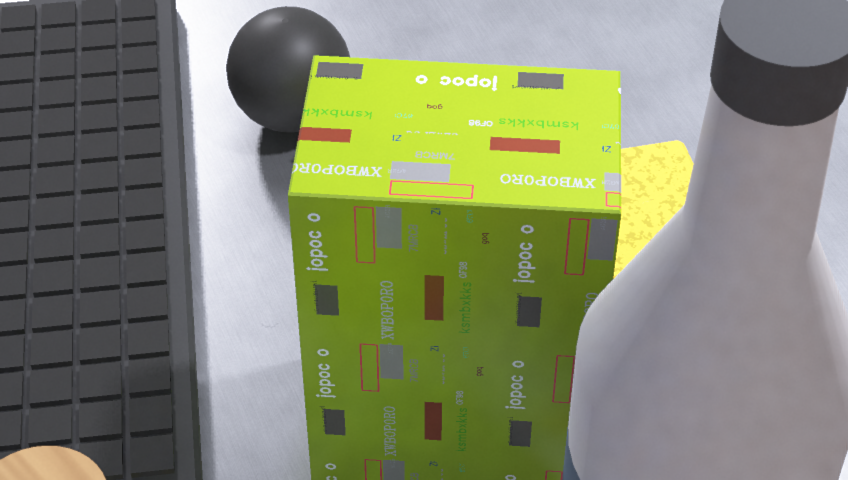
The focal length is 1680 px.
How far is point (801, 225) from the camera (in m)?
0.389
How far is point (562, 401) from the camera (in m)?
0.590
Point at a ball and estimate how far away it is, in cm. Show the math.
Position in the image: (279, 63)
Edges: (246, 114), (314, 13)
Size in the image = √((314 - 246)² + (114 - 13)²) = 122 px
Real size ≈ 5.5 cm
Distance = focal length × real size / size in the image = 1680 × 5.5 / 122 = 75.7 cm
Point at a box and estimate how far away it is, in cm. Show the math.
Position in the image: (449, 261)
Edges: (294, 268), (614, 268)
Size in the image = 614 - 294 = 320 px
Real size ≈ 10.4 cm
Distance = focal length × real size / size in the image = 1680 × 10.4 / 320 = 54.6 cm
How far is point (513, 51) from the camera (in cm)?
81.4
